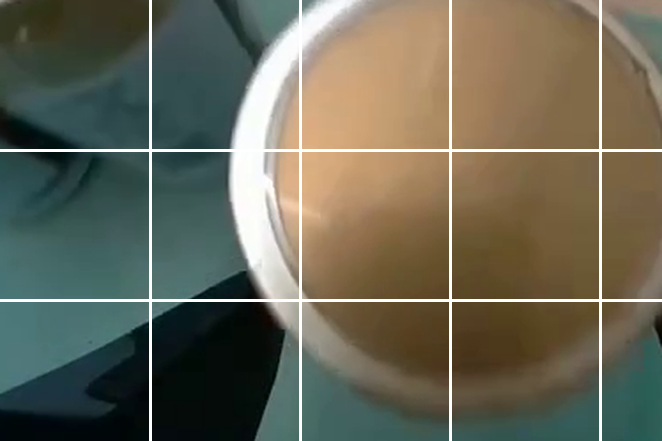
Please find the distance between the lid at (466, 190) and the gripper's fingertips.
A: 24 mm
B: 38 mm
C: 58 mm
B
